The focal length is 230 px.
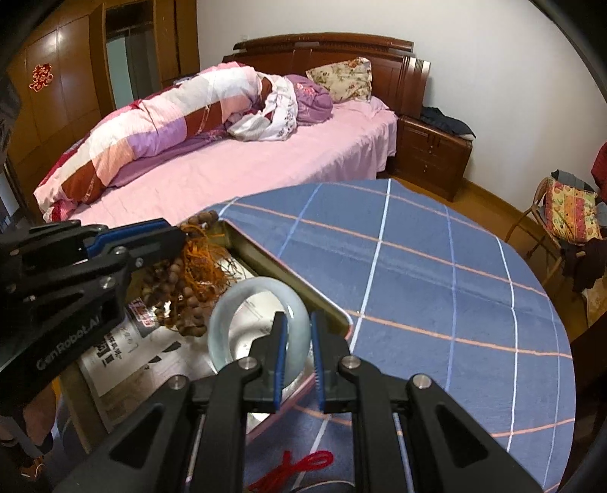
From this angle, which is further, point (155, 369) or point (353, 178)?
point (353, 178)

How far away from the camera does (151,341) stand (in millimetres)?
160

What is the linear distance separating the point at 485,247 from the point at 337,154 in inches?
26.74

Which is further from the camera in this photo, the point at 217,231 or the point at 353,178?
the point at 353,178

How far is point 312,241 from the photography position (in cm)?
23.9

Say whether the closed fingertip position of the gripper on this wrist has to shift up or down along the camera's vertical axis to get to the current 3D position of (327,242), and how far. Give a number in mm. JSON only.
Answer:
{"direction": "up", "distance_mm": 53}

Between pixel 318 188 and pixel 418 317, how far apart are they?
200mm

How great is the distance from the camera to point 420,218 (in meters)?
0.261

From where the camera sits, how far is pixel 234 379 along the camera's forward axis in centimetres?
6.5

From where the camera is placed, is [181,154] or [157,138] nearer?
[157,138]

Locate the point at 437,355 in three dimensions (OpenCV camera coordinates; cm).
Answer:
(11.9, 8.2, 15.7)

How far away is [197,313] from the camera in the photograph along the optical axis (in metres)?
0.140

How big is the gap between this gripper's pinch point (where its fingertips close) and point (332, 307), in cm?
2.8

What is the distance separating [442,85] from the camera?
111.3 centimetres

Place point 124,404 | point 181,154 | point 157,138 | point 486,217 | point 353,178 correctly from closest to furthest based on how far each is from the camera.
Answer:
point 124,404 → point 157,138 → point 181,154 → point 353,178 → point 486,217

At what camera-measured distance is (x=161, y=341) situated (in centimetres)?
16.1

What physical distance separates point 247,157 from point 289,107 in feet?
1.210

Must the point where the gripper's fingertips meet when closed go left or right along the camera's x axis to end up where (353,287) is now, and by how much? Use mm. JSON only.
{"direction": "right", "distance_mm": 51}

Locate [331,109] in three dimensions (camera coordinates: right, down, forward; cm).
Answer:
(18.5, -78.7, 103.1)

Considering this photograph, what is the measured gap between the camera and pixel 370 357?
0.536ft

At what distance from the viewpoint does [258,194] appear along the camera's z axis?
29.5 cm

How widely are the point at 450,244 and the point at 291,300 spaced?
220mm

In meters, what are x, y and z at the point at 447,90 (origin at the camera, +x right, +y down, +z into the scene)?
(1.144, -1.273, 1.116)

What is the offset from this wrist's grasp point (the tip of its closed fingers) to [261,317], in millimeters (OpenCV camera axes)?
(-29, 11, 53)

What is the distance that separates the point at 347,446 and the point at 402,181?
1.680 m

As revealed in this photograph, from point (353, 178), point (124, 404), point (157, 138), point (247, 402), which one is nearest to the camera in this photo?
point (247, 402)

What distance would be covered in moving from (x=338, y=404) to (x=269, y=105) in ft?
3.447
